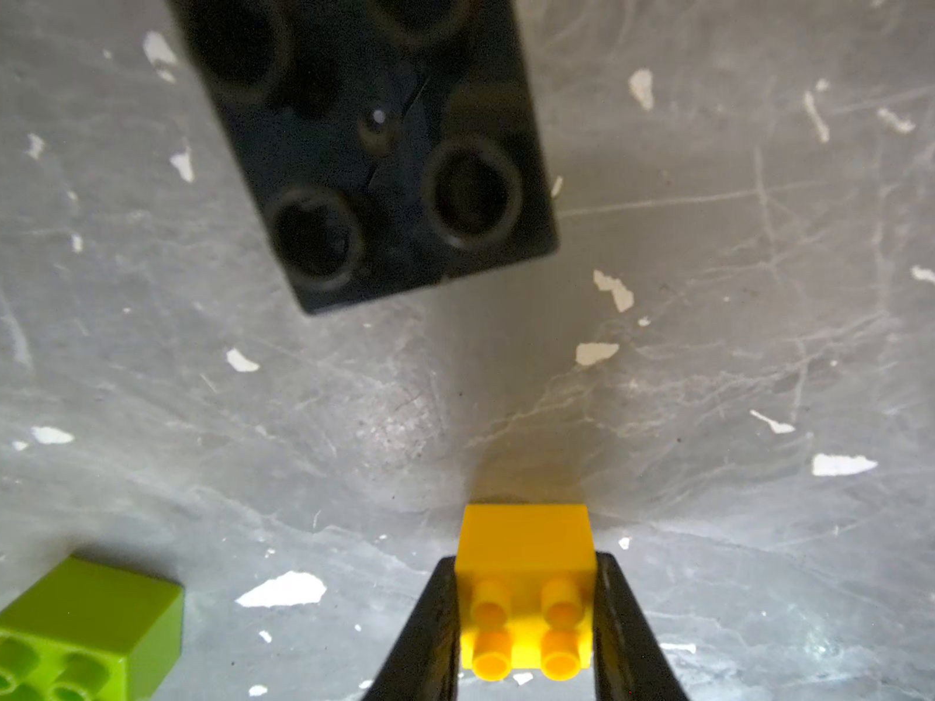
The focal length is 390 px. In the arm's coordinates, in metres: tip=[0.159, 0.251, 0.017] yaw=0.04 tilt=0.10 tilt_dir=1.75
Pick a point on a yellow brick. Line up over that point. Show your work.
Yellow brick: pixel (527, 553)
Going straight down, the gripper lands at: (522, 577)
Error right in the image ~ 0.000 m
Error up in the image ~ 0.011 m
Image right, in the arm's axes = (cos(yaw), sin(yaw)) = (cos(0.04), sin(0.04)) = (0.999, 0.040)
Image up, in the arm's axes = (-sin(yaw), cos(yaw)) = (-0.040, 0.999)
Move = error right * image right + error up * image up = 0.000 * (0.999, 0.040) + 0.011 * (-0.040, 0.999) = (0.000, 0.011) m
Target = tip + move = (0.159, 0.251) + (0.000, 0.011) = (0.159, 0.262) m
Distance to move = sqrt(0.000**2 + 0.011**2) = 0.011 m
Already lined up (within 0.02 m)? 0.011 < 0.02, so yes
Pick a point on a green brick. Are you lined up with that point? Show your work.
Green brick: pixel (83, 641)
Going straight down, the gripper lands at: (522, 577)
Error right in the image ~ -0.109 m
Error up in the image ~ -0.017 m
Image right, in the arm's axes = (cos(yaw), sin(yaw)) = (cos(0.04), sin(0.04)) = (0.999, 0.040)
Image up, in the arm's axes = (-sin(yaw), cos(yaw)) = (-0.040, 0.999)
Move = error right * image right + error up * image up = -0.109 * (0.999, 0.040) + (-0.017) * (-0.040, 0.999) = (-0.108, -0.021) m
Target = tip + move = (0.159, 0.251) + (-0.108, -0.021) = (0.051, 0.230) m
Distance to move = sqrt((-0.108)**2 + (-0.021)**2) = 0.110 m
Lined up (within 0.02 m)? 0.110 >= 0.02, so no
